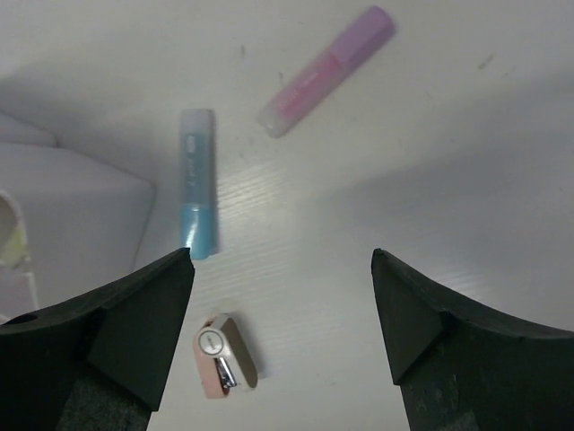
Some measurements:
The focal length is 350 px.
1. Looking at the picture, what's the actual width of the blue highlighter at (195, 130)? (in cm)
About 2.5 centimeters
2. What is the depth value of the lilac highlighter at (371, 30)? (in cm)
About 25.1 centimeters
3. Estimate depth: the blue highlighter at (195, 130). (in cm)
About 27.2 centimeters
